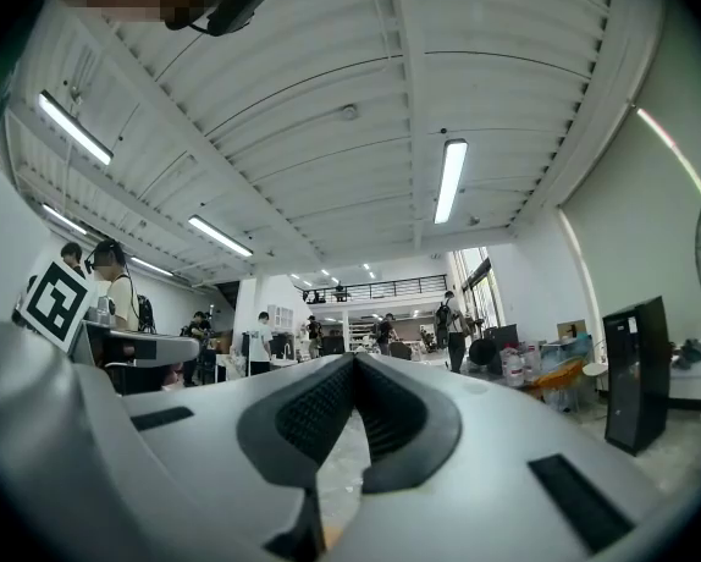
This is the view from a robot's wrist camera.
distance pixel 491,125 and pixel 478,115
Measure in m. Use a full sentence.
Going straight from pixel 491,125 to pixel 478,115 covers 0.2m.
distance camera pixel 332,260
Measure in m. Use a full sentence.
The range from the camera to pixel 332,260 is 3.8m.
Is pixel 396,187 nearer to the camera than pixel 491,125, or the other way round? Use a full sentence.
Between pixel 491,125 and pixel 396,187, the one more in the foreground is pixel 491,125.
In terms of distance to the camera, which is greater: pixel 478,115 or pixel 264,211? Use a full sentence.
Seen from the camera, of pixel 478,115 and pixel 264,211 the further one is pixel 264,211.
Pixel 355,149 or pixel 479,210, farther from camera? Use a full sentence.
Of pixel 355,149 and pixel 479,210, the more distant from the viewpoint is pixel 479,210.
